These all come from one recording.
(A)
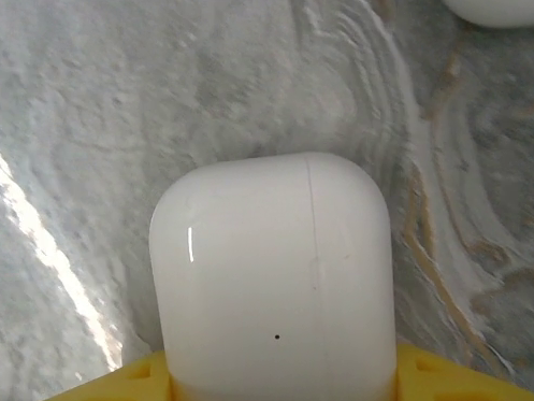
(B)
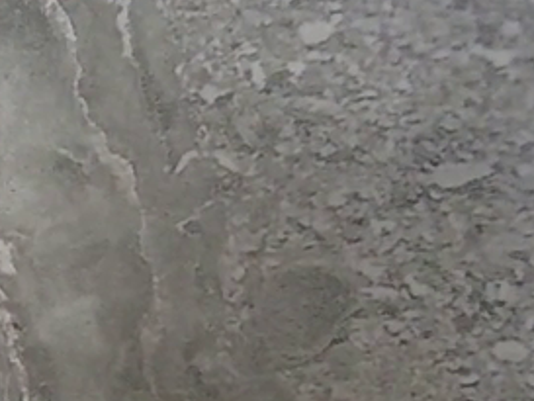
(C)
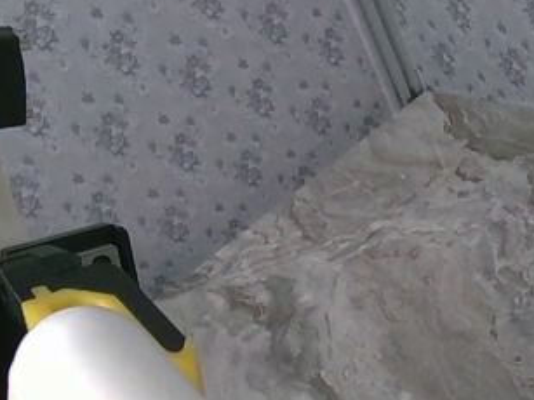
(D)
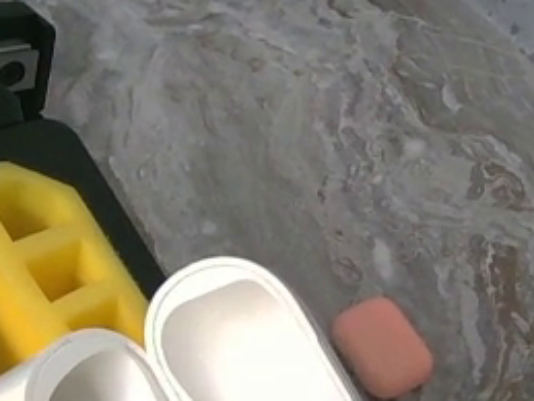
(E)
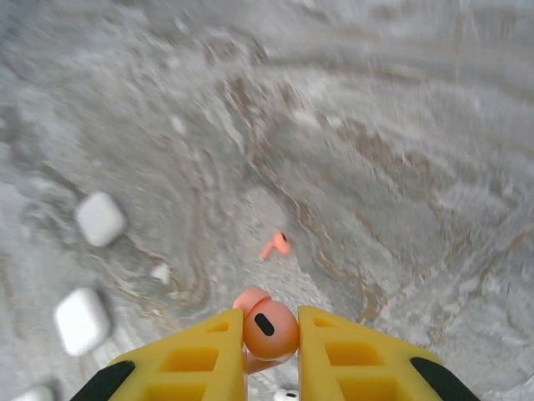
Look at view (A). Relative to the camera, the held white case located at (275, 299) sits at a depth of 7.2 centimeters.
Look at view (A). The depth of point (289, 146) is 9.2 centimeters.
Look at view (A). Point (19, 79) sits 8.9 centimeters from the camera.
